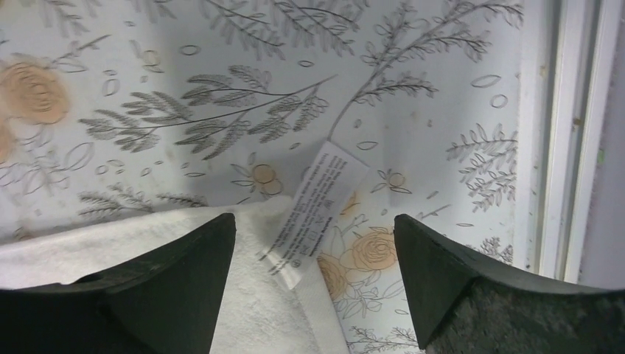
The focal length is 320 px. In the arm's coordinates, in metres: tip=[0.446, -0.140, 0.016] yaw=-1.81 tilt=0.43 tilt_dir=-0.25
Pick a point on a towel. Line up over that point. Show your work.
Towel: pixel (278, 321)
Going straight down, the gripper lands at: (313, 204)
Error right in the image ≈ -0.022 m
Error up in the image ≈ -0.086 m
Image right, in the arm's axes = (cos(yaw), sin(yaw)) = (cos(-1.81), sin(-1.81)) = (-0.237, -0.972)
Image up, in the arm's axes = (-sin(yaw), cos(yaw)) = (0.972, -0.237)
Move = error right × image right + error up × image up = -0.022 × (-0.237, -0.972) + (-0.086) × (0.972, -0.237) = (-0.078, 0.042) m
New position = tip + move = (0.446, -0.140) + (-0.078, 0.042) = (0.368, -0.098) m
Length of the move = √((-0.078)² + 0.042²) = 0.089 m
Lined up already (within 0.02 m)? 0.089 ≥ 0.02, so no
